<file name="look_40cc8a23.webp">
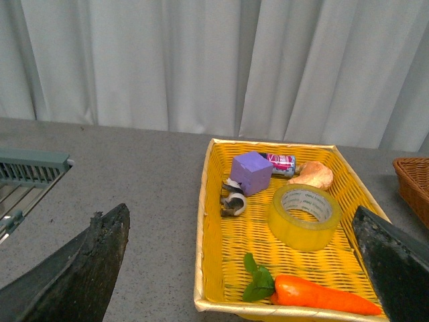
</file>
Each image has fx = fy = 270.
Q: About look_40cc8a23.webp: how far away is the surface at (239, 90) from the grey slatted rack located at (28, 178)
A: 56.0 cm.
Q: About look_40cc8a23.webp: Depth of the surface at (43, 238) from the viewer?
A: 42.6 cm.
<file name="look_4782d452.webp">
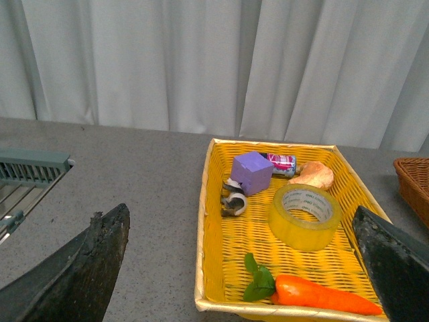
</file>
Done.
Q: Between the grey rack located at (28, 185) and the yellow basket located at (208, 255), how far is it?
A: 51.5 cm.
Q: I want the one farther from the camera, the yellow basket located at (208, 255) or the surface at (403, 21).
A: The surface at (403, 21).
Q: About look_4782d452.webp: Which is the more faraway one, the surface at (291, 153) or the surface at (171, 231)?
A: The surface at (291, 153).
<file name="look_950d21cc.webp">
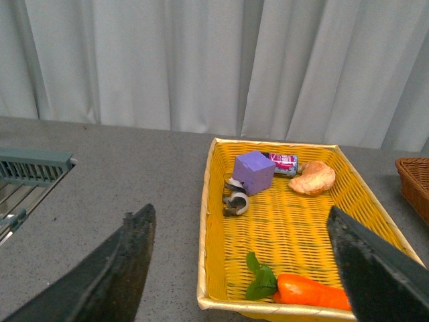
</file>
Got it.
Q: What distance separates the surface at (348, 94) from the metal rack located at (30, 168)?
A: 79.4 cm.
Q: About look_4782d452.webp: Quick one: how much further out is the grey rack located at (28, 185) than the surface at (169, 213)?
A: 13.7 cm.
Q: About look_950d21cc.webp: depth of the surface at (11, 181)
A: 62.9 cm.
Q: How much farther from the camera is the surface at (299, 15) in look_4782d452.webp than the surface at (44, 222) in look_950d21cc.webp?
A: 13.1 cm.
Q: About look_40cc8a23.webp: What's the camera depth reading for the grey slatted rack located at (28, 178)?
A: 63.1 cm.
